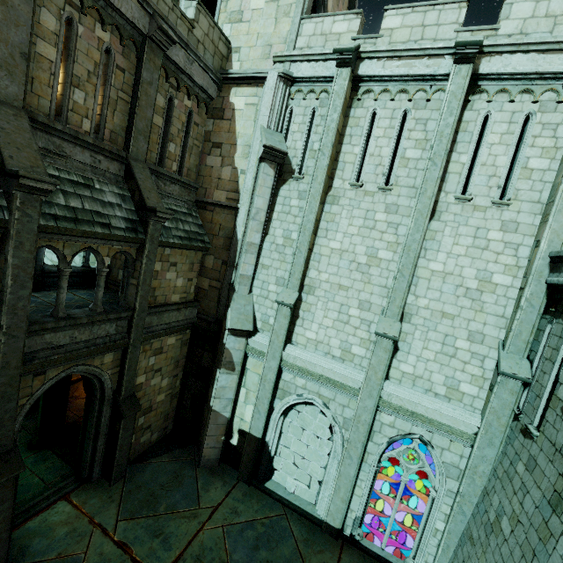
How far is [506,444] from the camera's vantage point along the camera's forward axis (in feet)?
24.2

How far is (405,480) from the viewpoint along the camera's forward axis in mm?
8836

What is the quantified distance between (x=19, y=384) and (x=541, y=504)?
36.8 ft

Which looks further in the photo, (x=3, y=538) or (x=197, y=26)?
(x=197, y=26)

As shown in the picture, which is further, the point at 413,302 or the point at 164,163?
the point at 164,163

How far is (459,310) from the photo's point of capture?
8297 mm

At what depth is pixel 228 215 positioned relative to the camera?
11375 millimetres

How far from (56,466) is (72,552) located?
337cm

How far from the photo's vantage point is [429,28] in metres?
8.41

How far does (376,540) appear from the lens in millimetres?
9461

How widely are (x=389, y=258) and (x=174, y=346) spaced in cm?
855

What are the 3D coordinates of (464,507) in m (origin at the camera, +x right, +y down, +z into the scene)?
(5.09, 6.29, 7.85)

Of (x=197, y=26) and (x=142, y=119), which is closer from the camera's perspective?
(x=142, y=119)

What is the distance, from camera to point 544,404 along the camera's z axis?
21.0ft

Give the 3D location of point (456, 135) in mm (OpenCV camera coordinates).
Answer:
(5236, -4370, 8398)

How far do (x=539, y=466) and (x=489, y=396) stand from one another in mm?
2018

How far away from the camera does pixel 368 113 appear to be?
30.7 ft

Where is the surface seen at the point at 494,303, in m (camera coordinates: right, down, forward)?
(6.06, 0.61, 7.99)

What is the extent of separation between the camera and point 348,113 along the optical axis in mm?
9609

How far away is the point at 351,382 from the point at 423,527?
482 centimetres

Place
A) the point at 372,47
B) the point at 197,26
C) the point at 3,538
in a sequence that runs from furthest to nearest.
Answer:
the point at 197,26
the point at 372,47
the point at 3,538

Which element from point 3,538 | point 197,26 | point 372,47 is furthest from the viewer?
point 197,26

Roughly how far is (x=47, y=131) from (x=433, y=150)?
10124 mm
